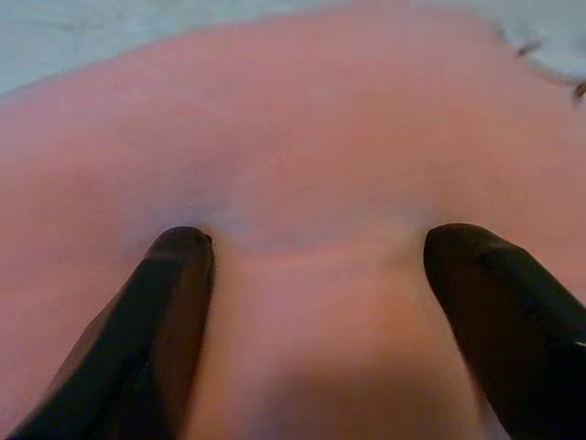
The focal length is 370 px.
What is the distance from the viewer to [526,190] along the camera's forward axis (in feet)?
0.35

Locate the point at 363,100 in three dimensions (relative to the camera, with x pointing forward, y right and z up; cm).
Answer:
(11.2, 2.1, 3.4)

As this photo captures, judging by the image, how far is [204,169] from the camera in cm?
10.5

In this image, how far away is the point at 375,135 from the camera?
0.11 meters

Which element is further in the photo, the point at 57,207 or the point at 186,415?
the point at 57,207

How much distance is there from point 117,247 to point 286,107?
0.06 m

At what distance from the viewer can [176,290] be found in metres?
0.07

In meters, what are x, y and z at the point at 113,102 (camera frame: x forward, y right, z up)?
(0.109, -0.053, 0.033)

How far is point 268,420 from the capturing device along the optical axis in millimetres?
75

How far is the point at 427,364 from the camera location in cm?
8.2

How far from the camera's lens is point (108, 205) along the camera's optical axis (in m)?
0.10

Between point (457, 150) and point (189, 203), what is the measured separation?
3.07 inches

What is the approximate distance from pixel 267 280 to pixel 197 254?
0.77 inches

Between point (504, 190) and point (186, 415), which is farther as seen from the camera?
point (504, 190)

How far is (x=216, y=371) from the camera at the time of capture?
0.267 feet

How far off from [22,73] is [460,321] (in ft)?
1.30

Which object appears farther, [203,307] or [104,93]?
[104,93]

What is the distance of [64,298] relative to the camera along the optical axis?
0.09 m

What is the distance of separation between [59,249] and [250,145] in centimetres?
5.6

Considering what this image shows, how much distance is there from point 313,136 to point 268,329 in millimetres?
54

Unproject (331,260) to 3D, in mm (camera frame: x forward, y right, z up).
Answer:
(96, 10, -11)
